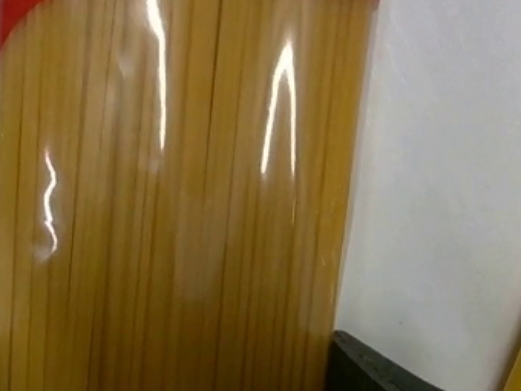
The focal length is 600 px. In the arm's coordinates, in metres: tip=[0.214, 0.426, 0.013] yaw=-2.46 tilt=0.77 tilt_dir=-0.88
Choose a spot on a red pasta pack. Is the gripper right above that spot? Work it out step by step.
Red pasta pack: at (173, 289)
Where the gripper would land: (155, 344)
Gap right in the picture ≈ 0.006 m
Gap up in the picture ≈ 0.018 m
Picture right, in the arm's axes = (cos(yaw), sin(yaw)) = (cos(-2.46), sin(-2.46)) = (-0.777, -0.630)
Picture up, in the arm's axes = (-sin(yaw), cos(yaw)) = (0.630, -0.777)
Move = gap right * picture right + gap up * picture up = 0.006 * (-0.777, -0.630) + 0.018 * (0.630, -0.777) = (0.007, -0.018) m
Goal = tip + move = (0.214, 0.426) + (0.007, -0.018) = (0.221, 0.408) m
Length of the move = sqrt(0.007^2 + (-0.018)^2) = 0.019 m
Lined up (within 0.02 m)? 0.019 < 0.02, so yes
